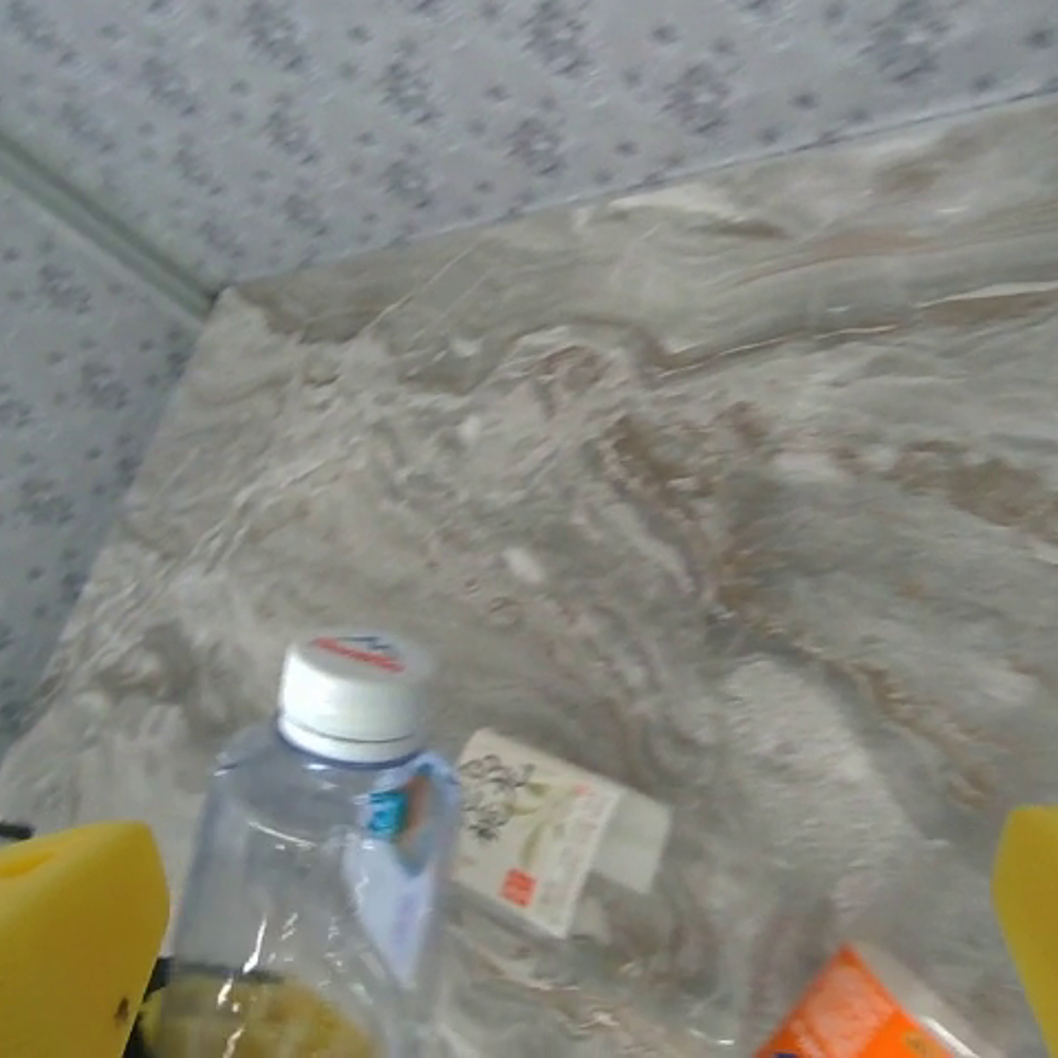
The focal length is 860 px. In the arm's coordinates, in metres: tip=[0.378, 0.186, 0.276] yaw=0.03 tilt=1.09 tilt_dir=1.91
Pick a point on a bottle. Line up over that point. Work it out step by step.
Bottle: at (342, 743)
Going straight down, the gripper lands at: (977, 994)
Gap right in the picture ≈ -0.079 m
Gap up in the picture ≈ 0.039 m
Picture right, in the arm's axes = (cos(yaw), sin(yaw)) = (cos(0.03), sin(0.03)) = (1.000, 0.030)
Picture up, in the arm's axes = (-sin(yaw), cos(yaw)) = (-0.030, 1.000)
Move = gap right × picture right + gap up × picture up = -0.079 × (1.000, 0.030) + 0.039 × (-0.030, 1.000) = (-0.080, 0.037) m
New position = tip + move = (0.378, 0.186) + (-0.080, 0.037) = (0.298, 0.223) m
Length of the move = √((-0.080)² + 0.037²) = 0.088 m
Lined up already (within 0.02 m)? 0.088 ≥ 0.02, so no
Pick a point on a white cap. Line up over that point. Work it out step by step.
White cap: at (353, 699)
Going straight down, the gripper lands at: (977, 994)
Gap right in the picture ≈ -0.072 m
Gap up in the picture ≈ 0.045 m
Picture right, in the arm's axes = (cos(yaw), sin(yaw)) = (cos(0.03), sin(0.03)) = (1.000, 0.030)
Picture up, in the arm's axes = (-sin(yaw), cos(yaw)) = (-0.030, 1.000)
Move = gap right × picture right + gap up × picture up = -0.072 × (1.000, 0.030) + 0.045 × (-0.030, 1.000) = (-0.073, 0.043) m
New position = tip + move = (0.378, 0.186) + (-0.073, 0.043) = (0.305, 0.229) m
Length of the move = √((-0.073)² + 0.043²) = 0.085 m
Lined up already (within 0.02 m)? 0.085 ≥ 0.02, so no
